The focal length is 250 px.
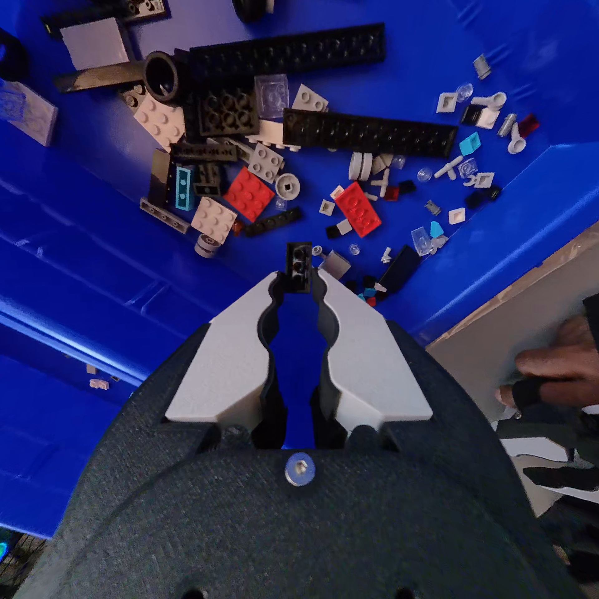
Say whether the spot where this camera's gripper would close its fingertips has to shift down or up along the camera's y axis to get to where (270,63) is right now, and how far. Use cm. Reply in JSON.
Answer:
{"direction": "up", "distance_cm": 10.3}

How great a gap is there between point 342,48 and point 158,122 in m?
0.105

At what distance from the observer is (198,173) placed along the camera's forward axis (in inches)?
6.12

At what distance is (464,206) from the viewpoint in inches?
6.31

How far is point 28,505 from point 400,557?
0.971 ft

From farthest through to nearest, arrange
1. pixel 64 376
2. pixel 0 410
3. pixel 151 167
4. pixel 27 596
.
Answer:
pixel 64 376 → pixel 0 410 → pixel 151 167 → pixel 27 596

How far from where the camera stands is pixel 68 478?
21.5cm

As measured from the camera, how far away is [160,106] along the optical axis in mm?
139

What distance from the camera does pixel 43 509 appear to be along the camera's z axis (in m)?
0.197

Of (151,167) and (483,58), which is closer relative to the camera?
(483,58)

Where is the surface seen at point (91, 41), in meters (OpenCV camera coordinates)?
(-0.103, -0.128, 0.125)

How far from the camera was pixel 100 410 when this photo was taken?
0.848ft

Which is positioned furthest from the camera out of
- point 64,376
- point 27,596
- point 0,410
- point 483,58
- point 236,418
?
point 64,376

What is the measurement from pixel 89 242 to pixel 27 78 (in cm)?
10.3

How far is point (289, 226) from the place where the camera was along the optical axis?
17.1 centimetres

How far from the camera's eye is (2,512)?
0.605ft

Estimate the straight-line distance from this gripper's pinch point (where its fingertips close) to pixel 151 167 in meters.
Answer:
0.116

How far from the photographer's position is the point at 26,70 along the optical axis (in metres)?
0.135

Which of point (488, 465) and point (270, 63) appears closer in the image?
point (488, 465)

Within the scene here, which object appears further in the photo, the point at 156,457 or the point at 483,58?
the point at 483,58

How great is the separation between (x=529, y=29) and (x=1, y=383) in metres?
0.428

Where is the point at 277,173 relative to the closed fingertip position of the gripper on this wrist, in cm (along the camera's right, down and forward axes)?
(-1.3, -6.1, 0.1)

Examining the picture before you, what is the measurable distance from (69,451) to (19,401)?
6.4cm

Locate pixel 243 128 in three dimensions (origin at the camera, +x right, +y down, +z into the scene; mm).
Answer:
(-30, -92, 136)

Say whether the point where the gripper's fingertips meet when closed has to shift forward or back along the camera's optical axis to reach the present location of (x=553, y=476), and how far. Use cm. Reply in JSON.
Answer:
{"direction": "forward", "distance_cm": 5.6}

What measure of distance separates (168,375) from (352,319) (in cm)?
6.5

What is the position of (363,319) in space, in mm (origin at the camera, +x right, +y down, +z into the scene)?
(25, 8, 96)
